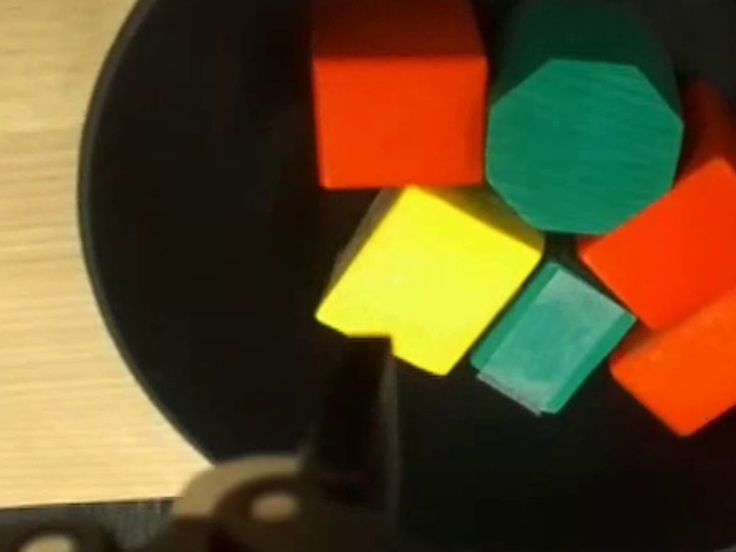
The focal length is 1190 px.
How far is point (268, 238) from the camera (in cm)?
24.9
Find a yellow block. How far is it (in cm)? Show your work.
Position in the image: (432, 272)
Edges: (359, 230), (500, 313)
Size in pixels = sqrt((500 - 359)**2 + (313 - 230)**2) = 164 px
True size ~ 3.5 cm
Depth = focal length * true size / size in pixels = 1190 * 3.5 / 164 = 25.4 cm
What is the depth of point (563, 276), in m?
0.251
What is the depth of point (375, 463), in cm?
12.8
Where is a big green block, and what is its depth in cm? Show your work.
Position in the image: (586, 144)
Edges: (489, 105), (681, 120)
Size in pixels = sqrt((681 - 489)**2 + (120 - 105)**2) = 193 px
True size ~ 3.6 cm
Depth = focal length * true size / size in pixels = 1190 * 3.6 / 193 = 22.2 cm
